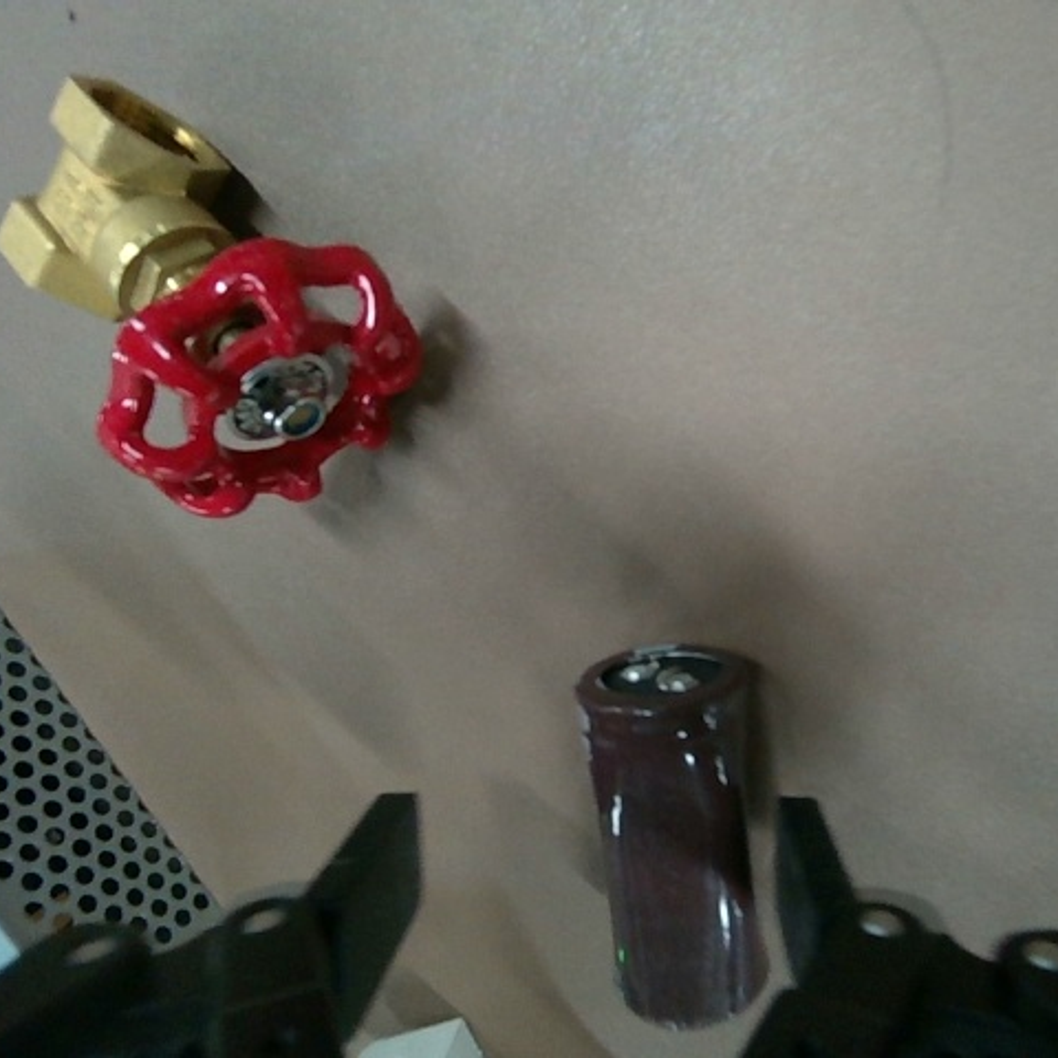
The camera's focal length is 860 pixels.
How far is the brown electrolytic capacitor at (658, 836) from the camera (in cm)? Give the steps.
Real size: about 2.5 cm
Edge pixels: (603, 840), (746, 832)
Size in pixels = sqrt((746 - 603)^2 + (840 - 832)^2) = 143 px
Depth = focal length * real size / size in pixels = 860 * 2.5 / 143 = 15.0 cm
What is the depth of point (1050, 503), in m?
0.142
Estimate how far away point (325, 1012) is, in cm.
8.7
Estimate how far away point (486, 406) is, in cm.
15.9
